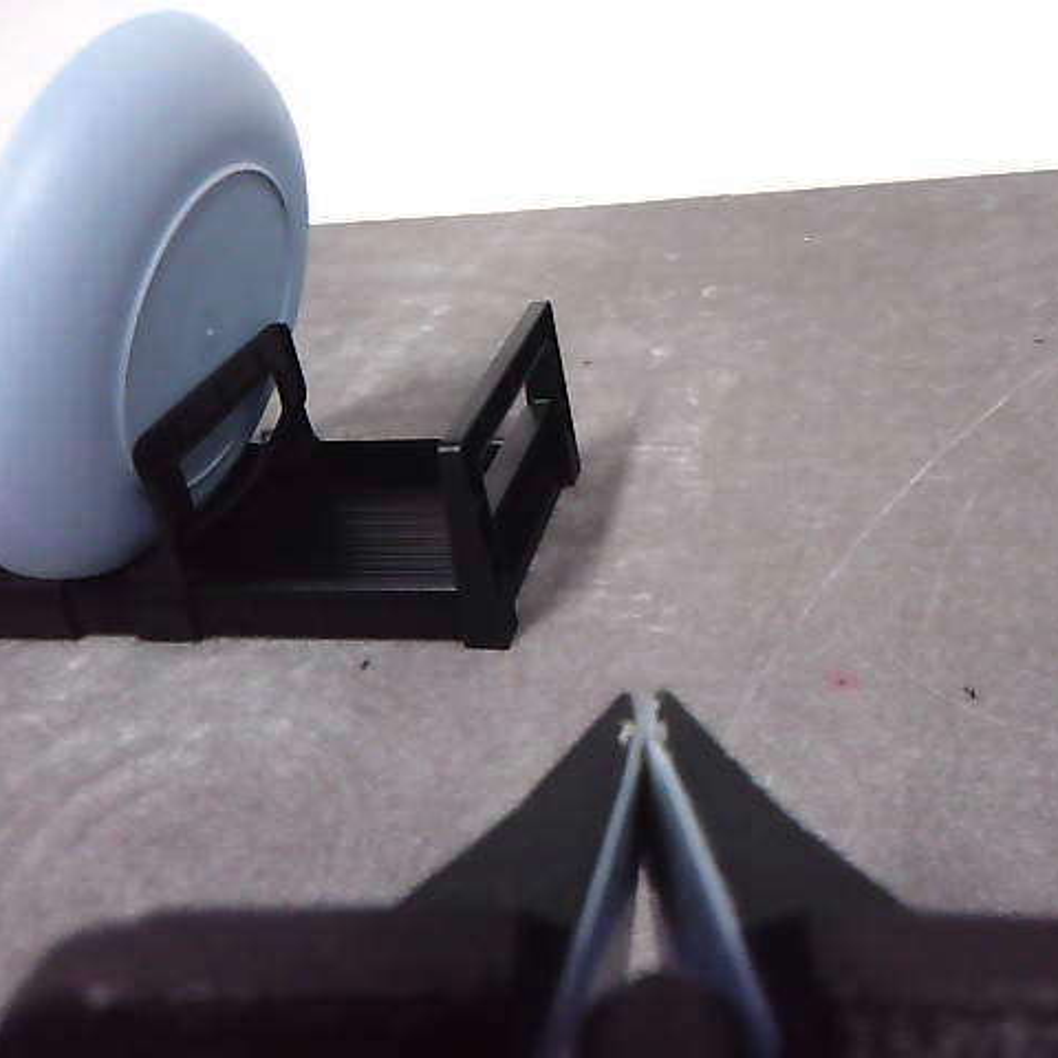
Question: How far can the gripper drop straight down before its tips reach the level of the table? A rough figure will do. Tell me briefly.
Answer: The tips are 118 mm up.

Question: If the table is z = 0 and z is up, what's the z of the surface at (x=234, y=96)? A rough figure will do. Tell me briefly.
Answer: Its height is 165 mm.

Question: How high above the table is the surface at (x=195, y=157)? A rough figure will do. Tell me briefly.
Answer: It's 154 mm up.

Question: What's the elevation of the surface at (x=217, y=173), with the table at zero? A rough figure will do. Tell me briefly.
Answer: It's 146 mm up.

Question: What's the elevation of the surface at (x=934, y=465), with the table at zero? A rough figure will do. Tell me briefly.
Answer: It's 0 mm up.

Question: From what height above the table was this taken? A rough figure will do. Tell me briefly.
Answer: It's 213 mm up.

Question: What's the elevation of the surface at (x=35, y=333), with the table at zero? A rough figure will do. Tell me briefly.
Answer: It's 126 mm up.

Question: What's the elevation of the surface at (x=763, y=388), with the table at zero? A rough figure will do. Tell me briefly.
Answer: Its height is 0 mm.

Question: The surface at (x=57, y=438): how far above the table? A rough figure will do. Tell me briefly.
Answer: It's 95 mm up.

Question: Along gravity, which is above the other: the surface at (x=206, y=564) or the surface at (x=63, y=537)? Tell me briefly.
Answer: It's the surface at (x=63, y=537).

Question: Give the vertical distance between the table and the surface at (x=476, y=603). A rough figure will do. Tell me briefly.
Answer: Its height is 17 mm.

